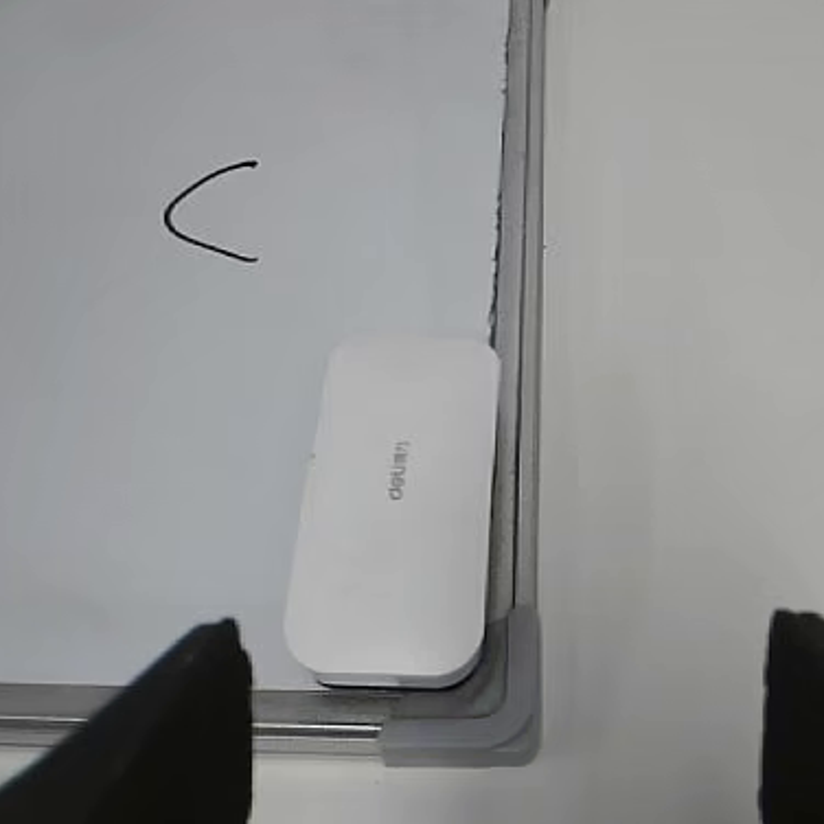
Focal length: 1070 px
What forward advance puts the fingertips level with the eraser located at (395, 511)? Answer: 22.4 cm.
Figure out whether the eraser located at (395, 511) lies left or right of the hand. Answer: Left.
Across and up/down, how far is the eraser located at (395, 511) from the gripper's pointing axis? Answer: Left: 3.2 cm; down: 9.1 cm.
